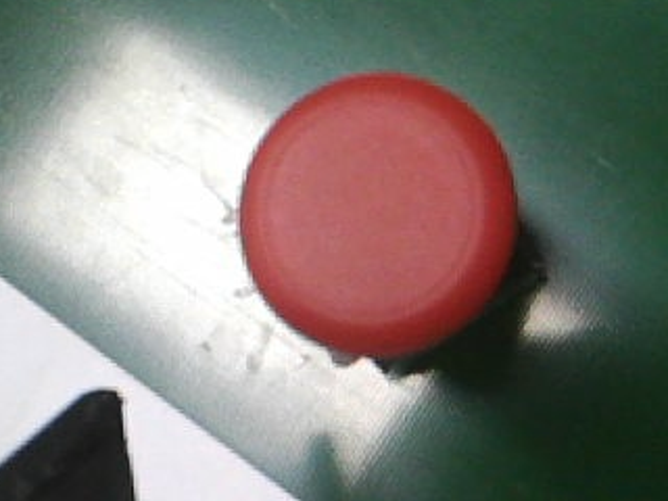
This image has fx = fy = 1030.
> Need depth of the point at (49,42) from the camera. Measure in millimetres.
230 millimetres.
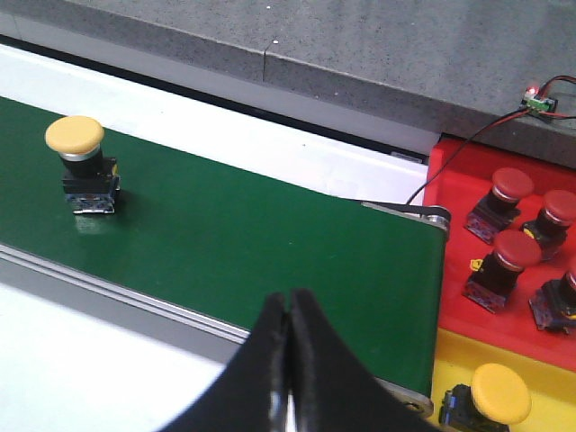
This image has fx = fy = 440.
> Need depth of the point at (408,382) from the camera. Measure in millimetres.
292 millimetres.
